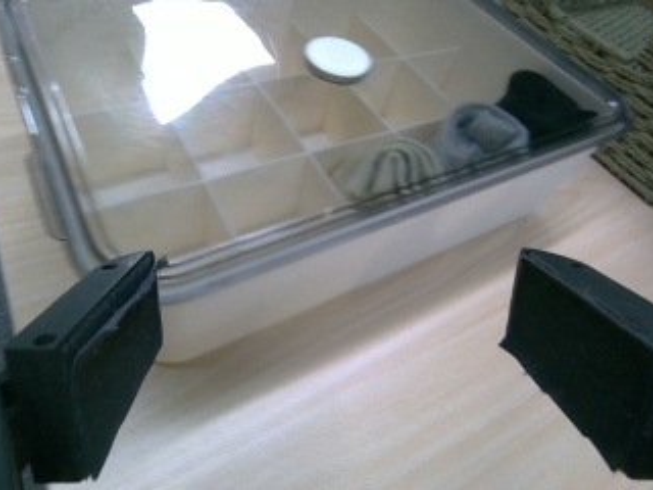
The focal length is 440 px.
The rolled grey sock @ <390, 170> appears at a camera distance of 20.2 centimetres.
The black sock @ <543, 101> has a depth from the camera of 25.7 centimetres.
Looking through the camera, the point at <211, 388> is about 19.6 centimetres away.
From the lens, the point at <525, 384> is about 23.6 centimetres away.
